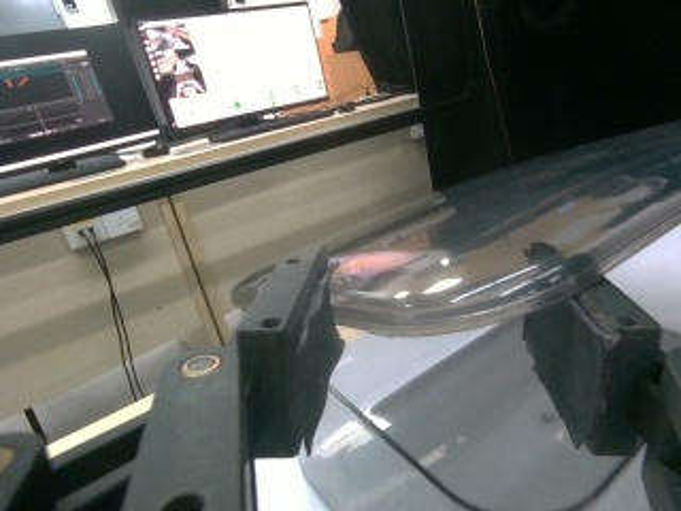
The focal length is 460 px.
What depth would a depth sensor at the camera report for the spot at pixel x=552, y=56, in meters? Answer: about 1.26 meters
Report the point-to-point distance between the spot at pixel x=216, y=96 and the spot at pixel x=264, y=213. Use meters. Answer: about 0.47 meters
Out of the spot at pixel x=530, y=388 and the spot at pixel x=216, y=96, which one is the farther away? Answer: the spot at pixel x=216, y=96
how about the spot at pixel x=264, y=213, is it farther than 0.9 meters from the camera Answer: yes
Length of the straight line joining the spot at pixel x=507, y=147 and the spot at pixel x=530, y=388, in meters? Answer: about 1.25 meters
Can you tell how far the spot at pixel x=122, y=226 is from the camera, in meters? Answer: about 1.24 meters
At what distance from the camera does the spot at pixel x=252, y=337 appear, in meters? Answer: about 0.08 meters
